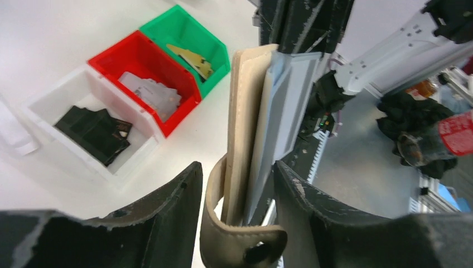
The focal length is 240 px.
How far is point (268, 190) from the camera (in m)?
0.55
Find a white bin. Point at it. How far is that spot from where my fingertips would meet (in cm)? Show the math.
Where the fingertips would meet: at (237, 165), depth ≈ 14.9 cm
White bin: at (84, 89), depth ≈ 43.7 cm
Forward = object depth - fingertip depth = 43.7 - 14.9 = 28.8 cm
Right of the fingertips ≈ -28.3 cm
Down from the fingertips ≈ -10.1 cm
Total distance = sqrt(forward^2 + right^2 + down^2) = sqrt(28.8^2 + (-28.3)^2 + (-10.1)^2) = 41.6 cm
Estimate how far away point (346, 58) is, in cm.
85.5
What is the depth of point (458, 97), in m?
1.18
